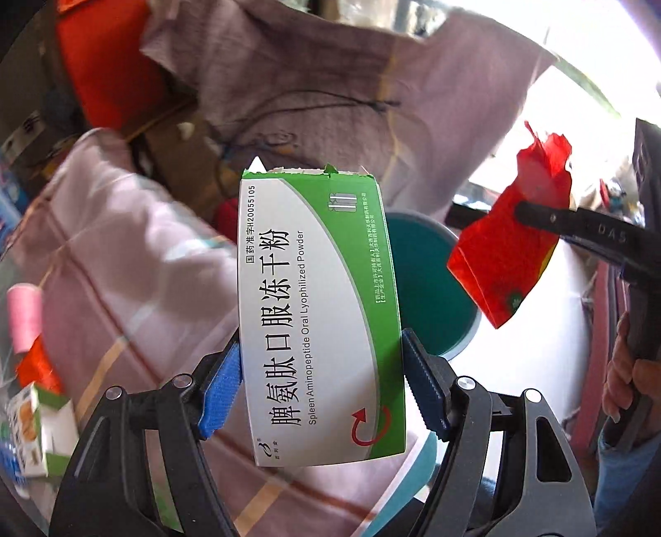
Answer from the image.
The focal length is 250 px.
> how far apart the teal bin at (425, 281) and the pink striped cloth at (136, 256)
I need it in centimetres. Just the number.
44.1
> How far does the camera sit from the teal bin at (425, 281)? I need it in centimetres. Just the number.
43.4
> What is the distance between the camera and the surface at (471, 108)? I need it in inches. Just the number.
15.3
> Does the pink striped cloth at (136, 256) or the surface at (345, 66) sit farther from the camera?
surface at (345, 66)
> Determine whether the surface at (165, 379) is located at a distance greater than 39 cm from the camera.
no
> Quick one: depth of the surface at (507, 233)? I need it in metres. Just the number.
0.160
